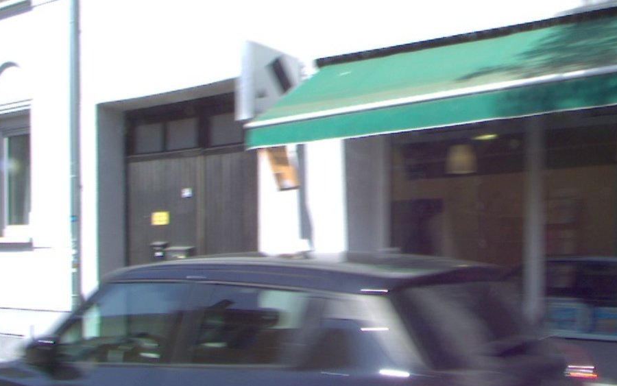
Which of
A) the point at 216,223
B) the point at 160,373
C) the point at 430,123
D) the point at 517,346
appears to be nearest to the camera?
the point at 517,346

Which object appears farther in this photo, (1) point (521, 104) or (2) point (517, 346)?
(1) point (521, 104)

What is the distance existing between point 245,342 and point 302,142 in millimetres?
2421

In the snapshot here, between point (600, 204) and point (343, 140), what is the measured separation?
5.70 meters

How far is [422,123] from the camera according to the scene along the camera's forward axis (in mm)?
4629

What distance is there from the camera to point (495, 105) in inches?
170

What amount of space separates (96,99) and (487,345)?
723 centimetres

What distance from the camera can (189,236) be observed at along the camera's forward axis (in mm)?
8648

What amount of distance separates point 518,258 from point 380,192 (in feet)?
13.9

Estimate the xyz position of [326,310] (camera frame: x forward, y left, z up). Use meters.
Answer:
(2.61, -0.07, -0.44)

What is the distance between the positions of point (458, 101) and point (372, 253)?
218 centimetres

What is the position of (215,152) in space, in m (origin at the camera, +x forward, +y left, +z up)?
(8.43, 1.06, 0.45)

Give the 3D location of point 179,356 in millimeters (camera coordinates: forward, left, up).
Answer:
(2918, 531, -663)

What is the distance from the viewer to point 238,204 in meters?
8.18

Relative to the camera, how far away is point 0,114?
35.2 feet

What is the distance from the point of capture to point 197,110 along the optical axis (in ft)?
28.7

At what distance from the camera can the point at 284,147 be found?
17.8 feet

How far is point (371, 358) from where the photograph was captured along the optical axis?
245 cm

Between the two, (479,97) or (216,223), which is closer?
(479,97)

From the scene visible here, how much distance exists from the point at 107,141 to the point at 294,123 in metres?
4.53

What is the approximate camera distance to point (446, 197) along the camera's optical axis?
30.9 ft

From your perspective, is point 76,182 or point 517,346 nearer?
point 517,346

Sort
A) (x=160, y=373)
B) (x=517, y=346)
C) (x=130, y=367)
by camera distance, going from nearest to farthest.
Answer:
(x=517, y=346) < (x=160, y=373) < (x=130, y=367)
